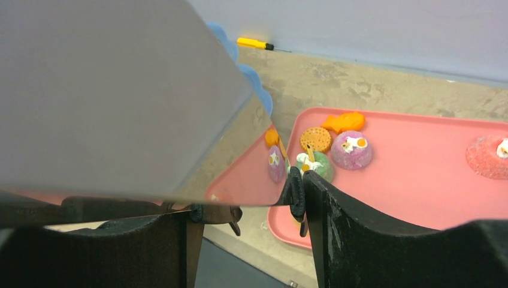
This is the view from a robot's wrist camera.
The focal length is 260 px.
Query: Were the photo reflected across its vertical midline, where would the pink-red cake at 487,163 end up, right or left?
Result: Left
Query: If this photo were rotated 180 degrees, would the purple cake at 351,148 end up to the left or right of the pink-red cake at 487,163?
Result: Right
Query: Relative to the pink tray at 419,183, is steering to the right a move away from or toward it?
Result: Toward
